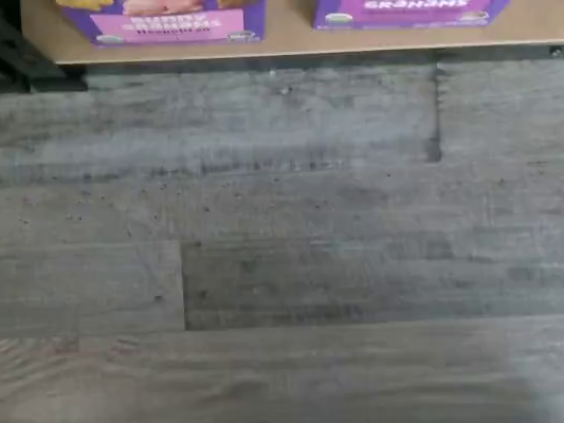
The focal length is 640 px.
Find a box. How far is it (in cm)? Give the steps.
Location: (111, 21)
Edge pixels: (75, 23), (264, 23)
Apparent span = 264 - 75 = 189 px
Actual span ≈ 13.5 cm
Distance from the camera = focal length * actual span / apparent span = 640 * 13.5 / 189 = 45.7 cm
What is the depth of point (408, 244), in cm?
57.9
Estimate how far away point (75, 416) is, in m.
0.599
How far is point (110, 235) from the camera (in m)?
0.596
